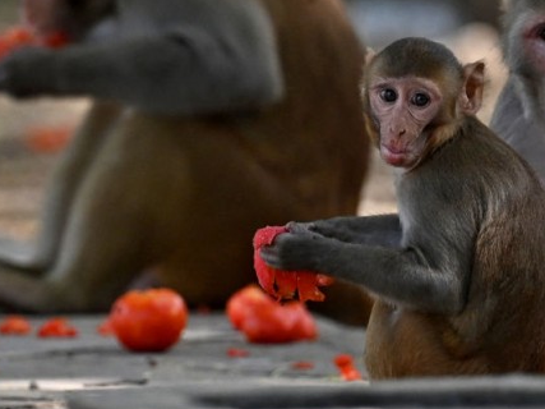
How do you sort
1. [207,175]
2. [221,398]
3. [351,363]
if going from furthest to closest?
[207,175] → [351,363] → [221,398]

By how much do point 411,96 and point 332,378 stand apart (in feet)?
11.2

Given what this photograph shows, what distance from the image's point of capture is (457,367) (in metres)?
9.64

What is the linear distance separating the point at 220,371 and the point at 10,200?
465 inches

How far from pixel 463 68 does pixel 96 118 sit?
6.86 m

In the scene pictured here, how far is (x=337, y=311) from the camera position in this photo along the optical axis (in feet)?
52.5

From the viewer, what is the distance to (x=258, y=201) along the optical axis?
1578 cm

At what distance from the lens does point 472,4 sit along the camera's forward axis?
3820 cm

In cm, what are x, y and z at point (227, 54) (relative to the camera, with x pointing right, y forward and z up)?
(-17, 1565, 56)

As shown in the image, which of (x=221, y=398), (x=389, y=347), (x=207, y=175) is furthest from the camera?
(x=207, y=175)

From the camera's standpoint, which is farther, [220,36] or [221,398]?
[220,36]

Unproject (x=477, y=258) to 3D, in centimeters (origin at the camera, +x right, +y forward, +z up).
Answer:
(47, 952, -12)

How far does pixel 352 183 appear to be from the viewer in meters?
16.2

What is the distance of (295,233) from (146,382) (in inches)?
131

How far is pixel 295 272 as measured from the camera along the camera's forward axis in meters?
9.65

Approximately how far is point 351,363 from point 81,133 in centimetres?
361

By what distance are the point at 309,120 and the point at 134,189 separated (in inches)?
35.4

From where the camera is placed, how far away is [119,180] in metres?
15.5

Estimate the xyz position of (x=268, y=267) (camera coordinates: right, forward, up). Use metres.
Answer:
(-0.01, 9.61, -0.14)

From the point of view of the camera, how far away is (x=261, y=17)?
52.1ft

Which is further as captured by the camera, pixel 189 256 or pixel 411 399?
pixel 189 256

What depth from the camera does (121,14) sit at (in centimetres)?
1634

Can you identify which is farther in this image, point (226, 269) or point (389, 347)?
point (226, 269)
